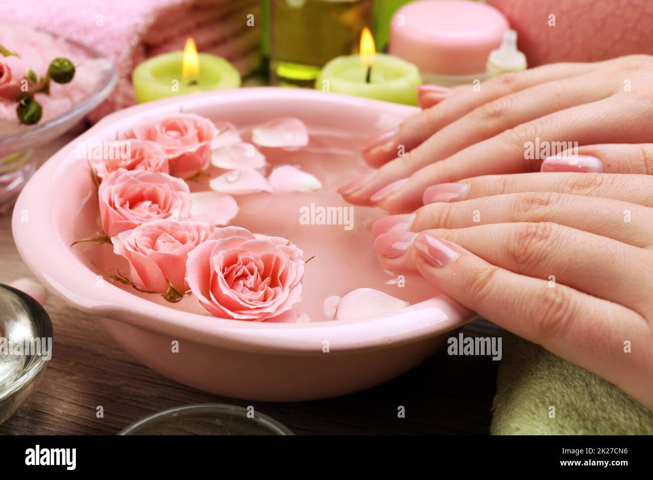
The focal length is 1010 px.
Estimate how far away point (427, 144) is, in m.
0.577
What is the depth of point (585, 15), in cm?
70.2
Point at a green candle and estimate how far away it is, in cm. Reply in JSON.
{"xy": [180, 82], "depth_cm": 69.6}
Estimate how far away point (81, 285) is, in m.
0.449
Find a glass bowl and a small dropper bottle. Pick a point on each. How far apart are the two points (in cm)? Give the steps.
Glass bowl: pixel (207, 422), depth ≈ 46.4 cm
Small dropper bottle: pixel (506, 56), depth ≈ 71.7 cm
Gap in the image plane ≈ 28.2 cm
Depth gap = 71.7 - 46.4 = 25.3 cm
Total distance = √(gap in the image plane² + depth gap²) = √(28.2² + 25.3²) = 37.9 cm
